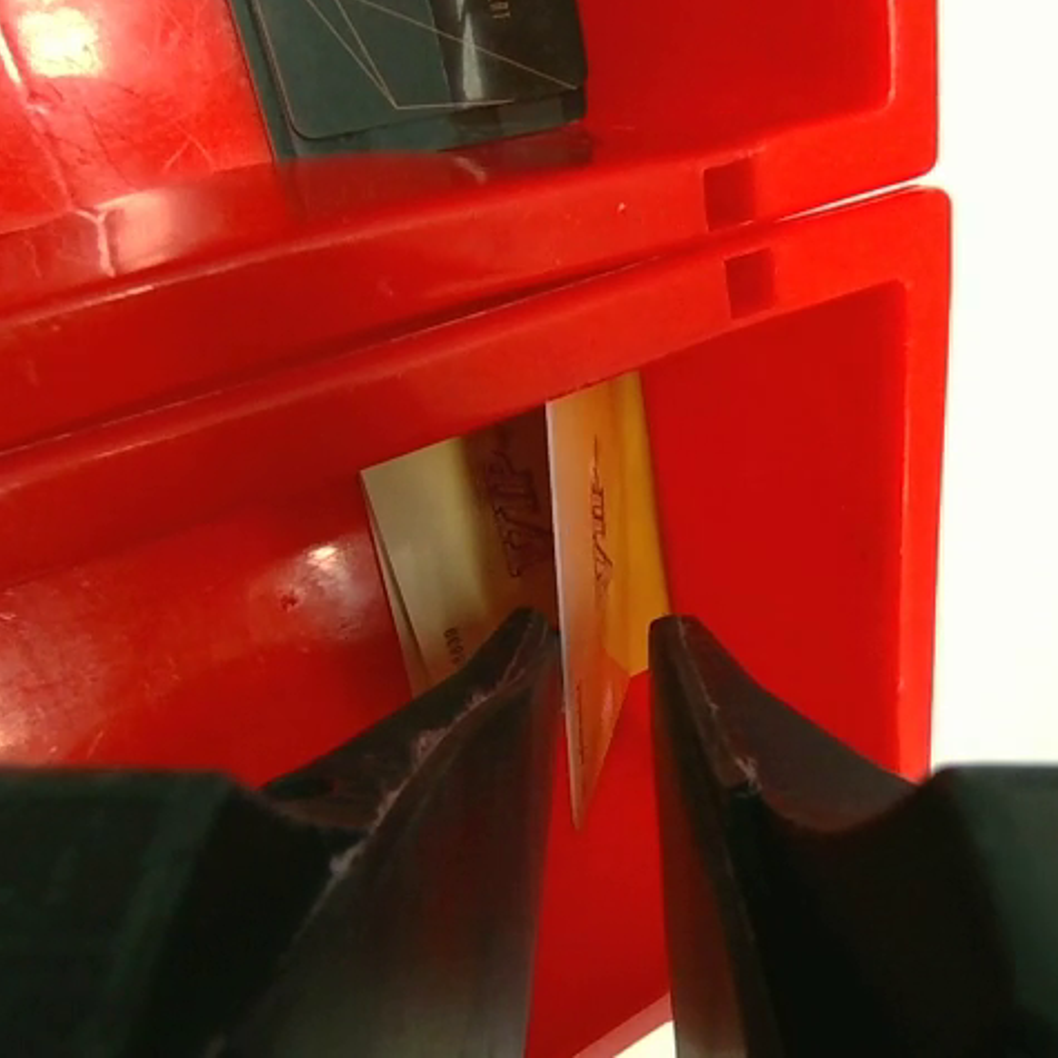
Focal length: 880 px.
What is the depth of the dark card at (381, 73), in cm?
14.9
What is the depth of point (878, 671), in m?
0.15
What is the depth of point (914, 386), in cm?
11.9
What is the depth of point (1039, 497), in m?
0.29
